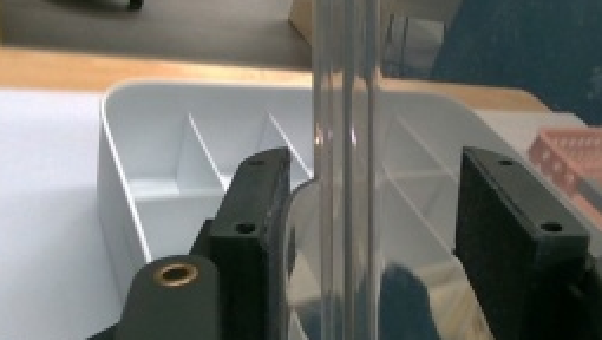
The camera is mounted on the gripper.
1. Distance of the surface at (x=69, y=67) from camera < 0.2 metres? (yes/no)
No.
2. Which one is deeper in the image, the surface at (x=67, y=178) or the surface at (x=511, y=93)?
surface at (x=67, y=178)
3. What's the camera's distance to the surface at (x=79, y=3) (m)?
1.785
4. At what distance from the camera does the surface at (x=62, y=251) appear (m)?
0.299
